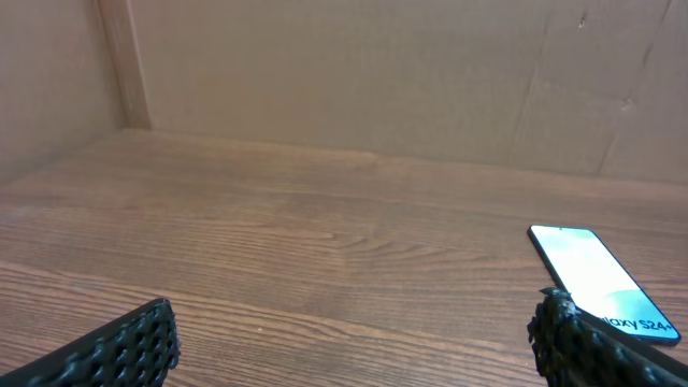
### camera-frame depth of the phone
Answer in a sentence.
The distance between the lens and the phone is 13.6 inches.

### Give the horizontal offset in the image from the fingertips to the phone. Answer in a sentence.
The left/right gap between the gripper fingers and the phone measures 9.6 inches to the right.

